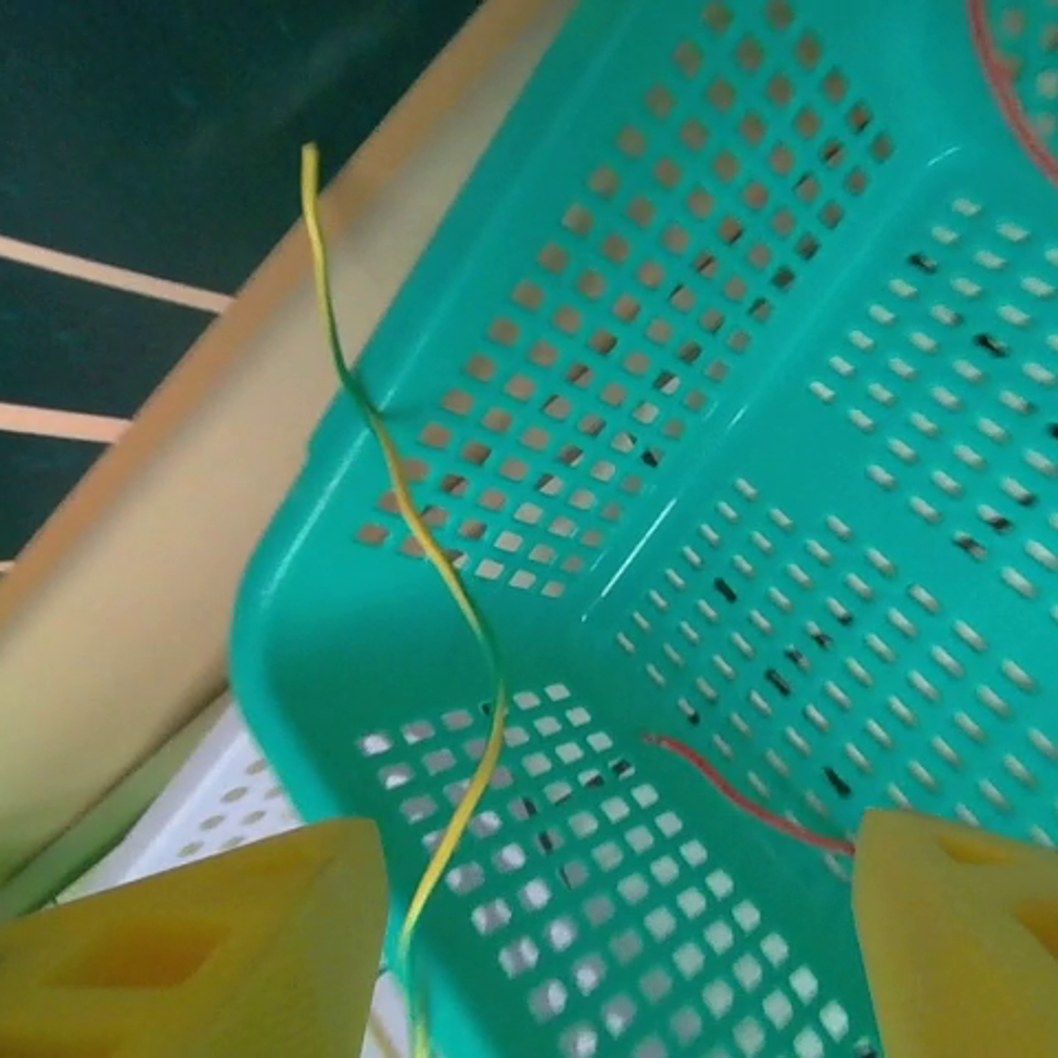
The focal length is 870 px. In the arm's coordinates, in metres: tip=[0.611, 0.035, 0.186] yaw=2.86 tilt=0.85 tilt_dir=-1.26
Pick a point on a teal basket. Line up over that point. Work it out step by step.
Teal basket: at (554, 331)
Going straight down, the gripper lands at: (950, 774)
Error right in the image: about -0.066 m
Error up in the image: about 0.111 m
Image right, in the arm's axes = (cos(yaw), sin(yaw)) = (cos(2.86), sin(2.86)) = (-0.961, 0.278)
Image up, in the arm's axes = (-sin(yaw), cos(yaw)) = (-0.278, -0.961)
Move = error right * image right + error up * image up = -0.066 * (-0.961, 0.278) + 0.111 * (-0.278, -0.961) = (0.033, -0.125) m
New position = tip + move = (0.611, 0.035) + (0.033, -0.125) = (0.644, -0.090) m
Distance to move = sqrt(0.033^2 + (-0.125)^2) = 0.129 m
Already lined up (within 0.02 m)? 0.129 >= 0.02, so no
